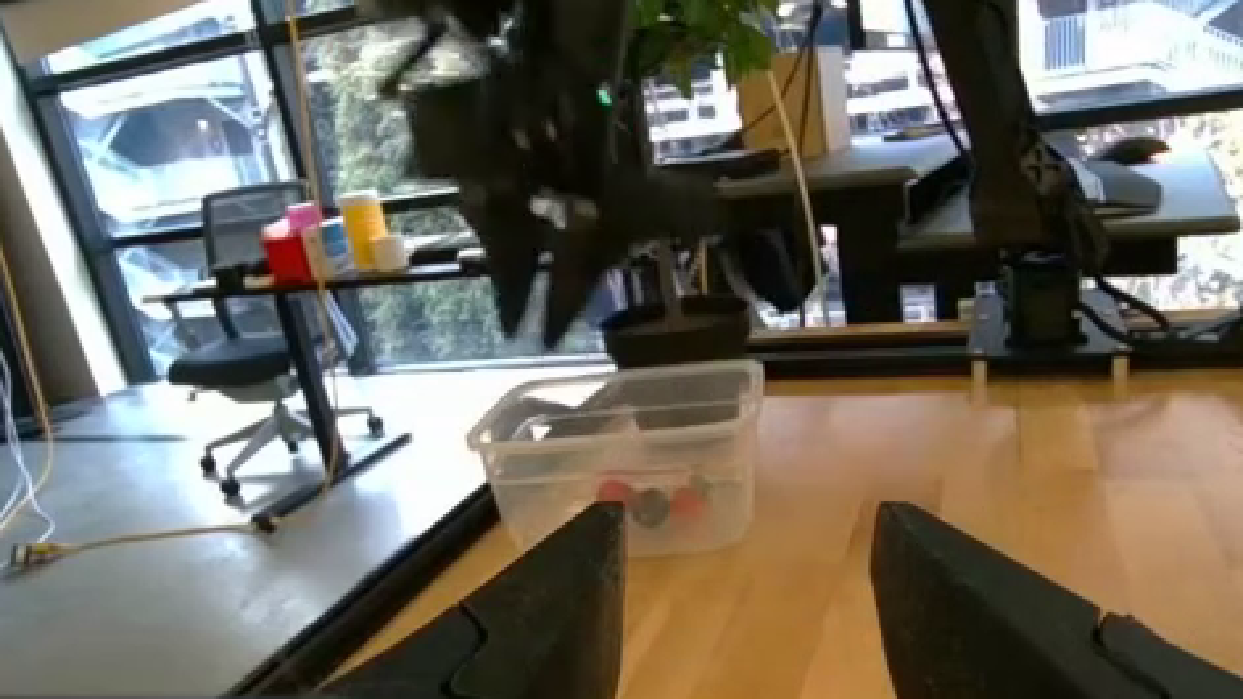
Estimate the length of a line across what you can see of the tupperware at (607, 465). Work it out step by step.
Actual size ≈ 14.8 cm
Endpoints: (487, 478), (755, 451)
Size in pixels = √((755 - 487)² + (478 - 451)²) = 269 px
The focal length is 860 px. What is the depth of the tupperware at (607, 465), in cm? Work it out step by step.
Distance = focal length · actual size / size in pixels = 860 · 14.8 / 269 = 47.3 cm
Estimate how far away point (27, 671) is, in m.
2.042
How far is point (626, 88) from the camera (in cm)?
43.5
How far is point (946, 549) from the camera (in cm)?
8.9
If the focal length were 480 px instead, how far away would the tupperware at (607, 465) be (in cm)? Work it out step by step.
Distance = focal length · actual size / size in pixels = 480 · 14.8 / 269 = 26.4 cm
